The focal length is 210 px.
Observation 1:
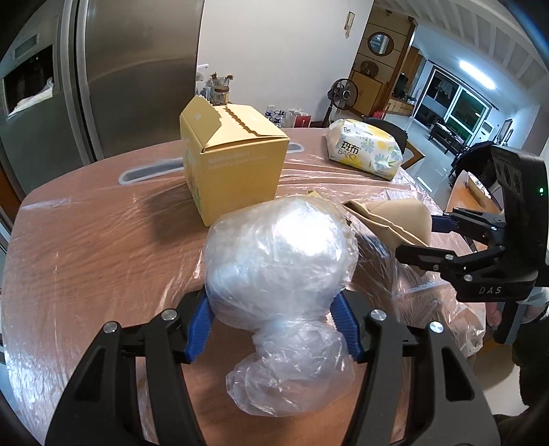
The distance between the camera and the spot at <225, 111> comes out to 17 centimeters.
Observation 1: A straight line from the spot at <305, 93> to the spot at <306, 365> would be 234 centimeters long.
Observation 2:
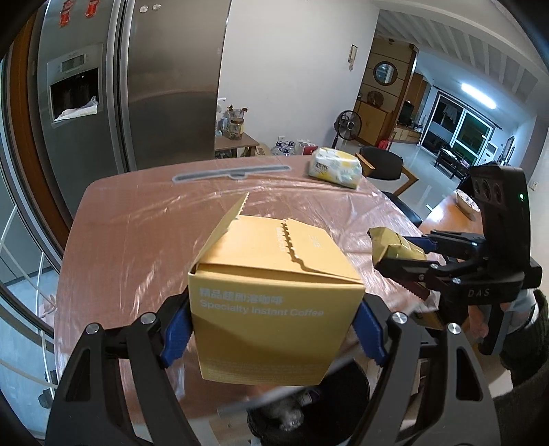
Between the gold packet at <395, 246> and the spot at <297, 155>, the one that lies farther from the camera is the spot at <297, 155>.
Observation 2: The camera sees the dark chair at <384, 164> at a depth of 128 centimeters.
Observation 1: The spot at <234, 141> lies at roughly 14 centimeters from the camera.
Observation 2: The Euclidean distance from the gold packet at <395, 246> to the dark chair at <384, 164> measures 137 centimeters.
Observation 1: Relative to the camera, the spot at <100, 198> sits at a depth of 18 centimeters.
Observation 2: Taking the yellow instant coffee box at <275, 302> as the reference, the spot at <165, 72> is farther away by 54 centimeters.
